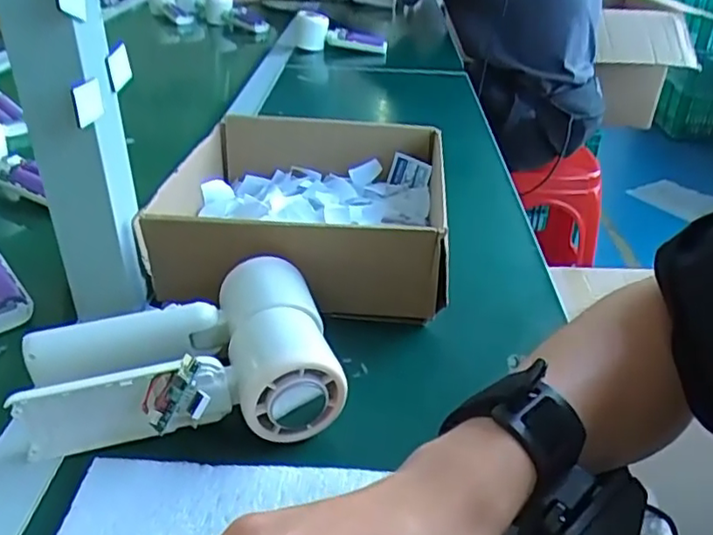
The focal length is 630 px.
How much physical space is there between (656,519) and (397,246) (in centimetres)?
20.6

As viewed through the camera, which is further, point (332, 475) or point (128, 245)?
point (128, 245)

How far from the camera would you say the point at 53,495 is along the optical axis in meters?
0.318

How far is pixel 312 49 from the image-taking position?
1.125m

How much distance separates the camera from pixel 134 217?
1.351 ft

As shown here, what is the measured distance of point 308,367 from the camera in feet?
1.055

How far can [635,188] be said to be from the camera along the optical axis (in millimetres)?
2455

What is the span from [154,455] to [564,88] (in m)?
1.233

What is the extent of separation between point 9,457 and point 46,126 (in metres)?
0.183

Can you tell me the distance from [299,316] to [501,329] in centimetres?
15.5

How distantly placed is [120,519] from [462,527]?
0.165 meters

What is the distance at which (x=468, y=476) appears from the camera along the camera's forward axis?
0.755 feet

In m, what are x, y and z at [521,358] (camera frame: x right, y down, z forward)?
(0.106, 0.059, 0.405)

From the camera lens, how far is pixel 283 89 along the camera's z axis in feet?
3.449

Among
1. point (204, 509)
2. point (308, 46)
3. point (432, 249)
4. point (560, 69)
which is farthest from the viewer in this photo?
point (560, 69)

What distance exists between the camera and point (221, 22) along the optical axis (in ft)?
4.379

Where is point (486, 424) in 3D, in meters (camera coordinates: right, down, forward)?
(0.053, 0.064, 0.256)

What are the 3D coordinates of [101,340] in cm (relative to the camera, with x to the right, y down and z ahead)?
(-14.6, 4.2, 35.9)

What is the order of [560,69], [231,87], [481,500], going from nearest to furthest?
[481,500]
[560,69]
[231,87]

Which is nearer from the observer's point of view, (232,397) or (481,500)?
(481,500)

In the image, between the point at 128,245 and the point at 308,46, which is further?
the point at 308,46

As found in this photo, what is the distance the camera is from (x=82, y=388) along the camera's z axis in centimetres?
31.7

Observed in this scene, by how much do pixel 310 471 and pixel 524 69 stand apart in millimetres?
1182
